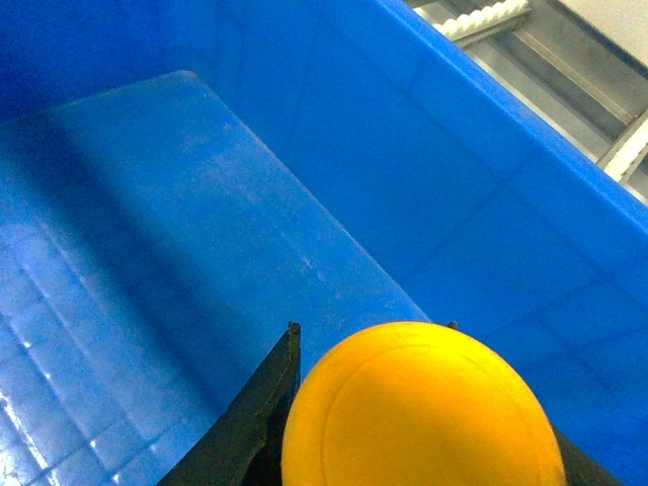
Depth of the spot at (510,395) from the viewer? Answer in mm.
Close to 63mm.
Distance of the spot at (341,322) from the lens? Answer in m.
0.284m.
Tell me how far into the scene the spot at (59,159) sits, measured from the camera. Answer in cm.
The depth is 28.9cm.
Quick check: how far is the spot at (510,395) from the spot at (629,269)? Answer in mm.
I'd say 157mm.
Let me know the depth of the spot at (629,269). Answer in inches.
About 7.1in from the camera.
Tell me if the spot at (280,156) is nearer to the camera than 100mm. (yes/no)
no
